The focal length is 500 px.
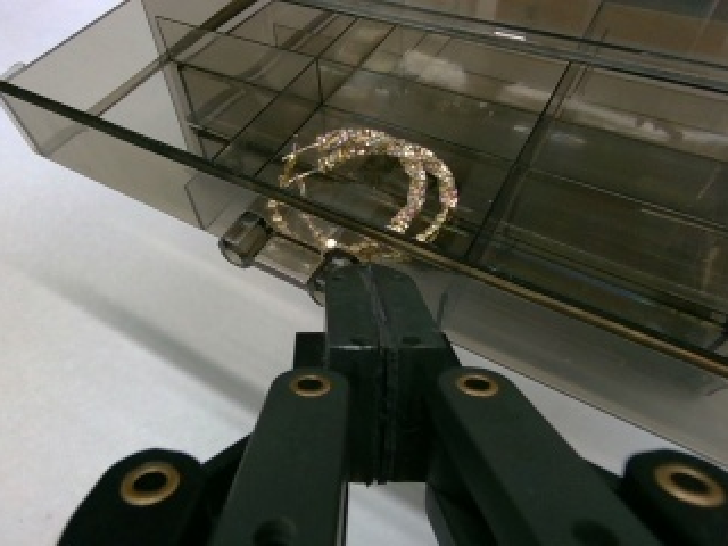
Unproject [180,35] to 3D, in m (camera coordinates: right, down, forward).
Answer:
(-0.072, -0.094, 0.188)

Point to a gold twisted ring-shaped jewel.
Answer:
(376, 183)

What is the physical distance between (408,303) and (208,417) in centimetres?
11.6

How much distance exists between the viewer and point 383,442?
82mm

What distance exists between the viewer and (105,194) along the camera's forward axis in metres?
0.248

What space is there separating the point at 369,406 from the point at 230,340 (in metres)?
0.127

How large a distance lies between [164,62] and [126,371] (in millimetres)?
124

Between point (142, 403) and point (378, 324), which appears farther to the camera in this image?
point (142, 403)

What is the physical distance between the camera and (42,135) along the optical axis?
0.478 ft

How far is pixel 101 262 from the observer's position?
219 millimetres

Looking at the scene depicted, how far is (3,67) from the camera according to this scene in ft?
1.081

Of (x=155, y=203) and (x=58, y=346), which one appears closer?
(x=155, y=203)

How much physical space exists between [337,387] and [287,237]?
0.036 meters

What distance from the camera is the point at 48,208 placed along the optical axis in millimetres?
241

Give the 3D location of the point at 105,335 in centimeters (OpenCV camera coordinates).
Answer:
(-10.6, 2.6, 19.5)

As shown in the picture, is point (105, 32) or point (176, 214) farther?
point (105, 32)

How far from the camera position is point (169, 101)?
0.205 metres

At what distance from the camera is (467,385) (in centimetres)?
7.3
